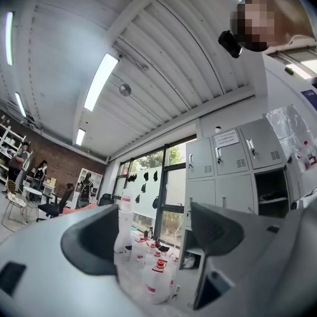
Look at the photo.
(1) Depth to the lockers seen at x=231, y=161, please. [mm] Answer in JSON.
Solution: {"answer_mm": 696}
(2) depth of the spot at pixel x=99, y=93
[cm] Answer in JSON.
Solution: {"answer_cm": 124}
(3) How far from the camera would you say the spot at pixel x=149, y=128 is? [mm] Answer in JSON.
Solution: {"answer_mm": 2479}
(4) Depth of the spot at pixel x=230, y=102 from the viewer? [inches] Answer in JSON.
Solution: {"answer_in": 51}
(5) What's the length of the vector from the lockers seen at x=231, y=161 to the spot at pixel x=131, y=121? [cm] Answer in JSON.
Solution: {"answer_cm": 228}
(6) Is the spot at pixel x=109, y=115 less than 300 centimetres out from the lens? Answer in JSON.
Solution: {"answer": true}
